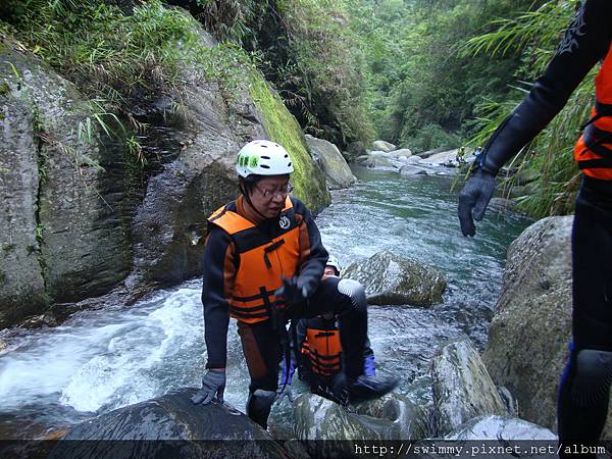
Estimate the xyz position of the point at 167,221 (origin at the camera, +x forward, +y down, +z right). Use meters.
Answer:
(4.47, -0.08, -1.48)

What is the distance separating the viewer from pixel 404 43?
32.1 metres

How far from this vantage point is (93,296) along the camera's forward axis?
3959mm

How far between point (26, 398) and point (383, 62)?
108ft

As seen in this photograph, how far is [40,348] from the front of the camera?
3.35 m

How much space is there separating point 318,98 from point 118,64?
29.2ft

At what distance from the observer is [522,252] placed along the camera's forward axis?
11.0 ft

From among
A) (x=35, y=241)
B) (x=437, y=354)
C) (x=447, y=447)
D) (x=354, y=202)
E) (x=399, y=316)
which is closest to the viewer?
(x=447, y=447)

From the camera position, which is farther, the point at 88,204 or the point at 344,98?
the point at 344,98

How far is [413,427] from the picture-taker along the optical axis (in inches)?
95.0

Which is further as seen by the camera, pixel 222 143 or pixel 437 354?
pixel 222 143

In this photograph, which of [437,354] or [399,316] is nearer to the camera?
[437,354]

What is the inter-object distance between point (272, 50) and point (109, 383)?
9105 millimetres

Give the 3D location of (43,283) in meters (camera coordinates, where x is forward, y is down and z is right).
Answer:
(3.56, 0.46, -2.25)

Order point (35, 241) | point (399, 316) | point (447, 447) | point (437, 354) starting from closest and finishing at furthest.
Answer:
1. point (447, 447)
2. point (437, 354)
3. point (35, 241)
4. point (399, 316)

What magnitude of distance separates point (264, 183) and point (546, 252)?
207 centimetres

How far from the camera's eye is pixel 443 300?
15.0 feet

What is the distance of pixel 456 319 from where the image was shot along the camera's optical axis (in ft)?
13.7

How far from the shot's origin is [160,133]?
15.2 ft

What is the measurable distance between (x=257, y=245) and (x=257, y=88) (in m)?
5.31

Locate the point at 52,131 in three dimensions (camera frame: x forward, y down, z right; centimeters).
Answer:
(369, -87, -225)

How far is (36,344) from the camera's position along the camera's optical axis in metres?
3.38

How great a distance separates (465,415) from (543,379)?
1.67 ft
